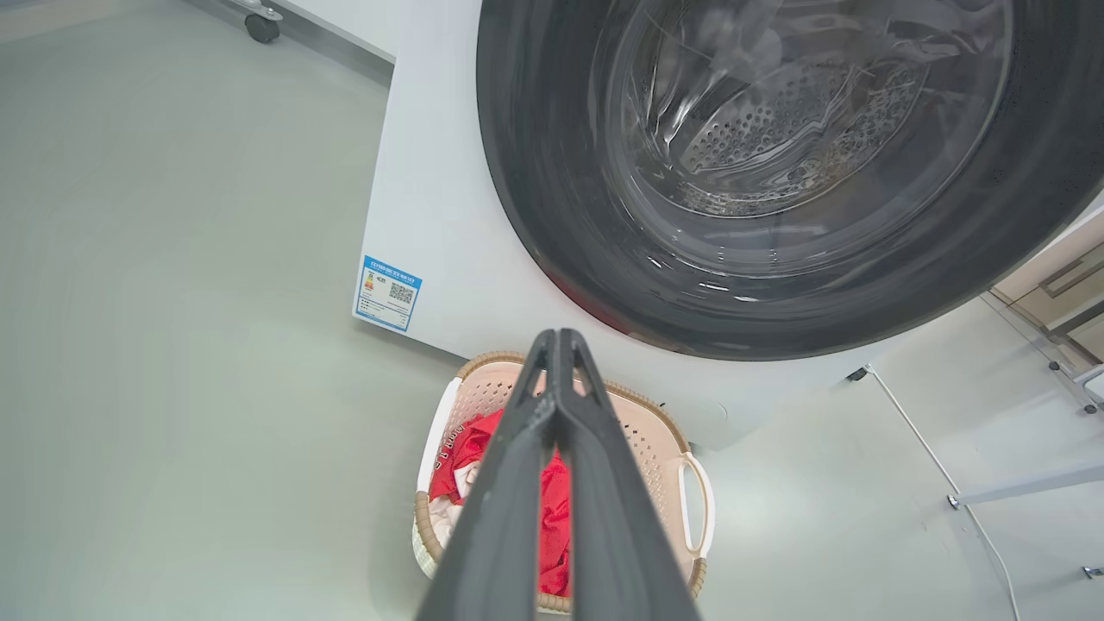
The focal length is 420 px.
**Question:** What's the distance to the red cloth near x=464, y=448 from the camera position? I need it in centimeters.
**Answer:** It's 48.5 centimeters away.

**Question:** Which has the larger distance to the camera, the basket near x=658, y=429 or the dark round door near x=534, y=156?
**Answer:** the basket

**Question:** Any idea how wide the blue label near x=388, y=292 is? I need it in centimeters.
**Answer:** The blue label near x=388, y=292: about 7.2 centimeters.

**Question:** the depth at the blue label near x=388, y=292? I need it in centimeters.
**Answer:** Around 52.3 centimeters.

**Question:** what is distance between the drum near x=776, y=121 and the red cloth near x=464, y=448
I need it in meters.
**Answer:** I'd say 0.453 meters.

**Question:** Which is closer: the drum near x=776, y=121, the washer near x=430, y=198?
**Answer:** The drum is the nearer one.

